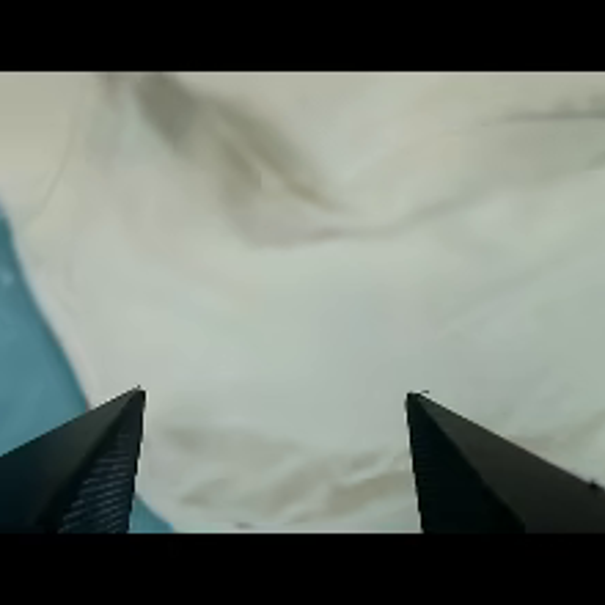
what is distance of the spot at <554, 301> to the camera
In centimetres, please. Depth: 27.5 cm.
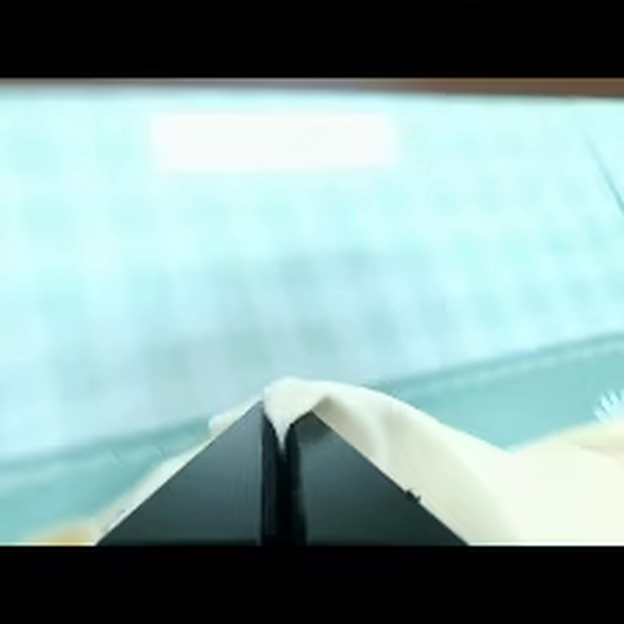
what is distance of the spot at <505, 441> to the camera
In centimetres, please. Depth: 70.1 cm.
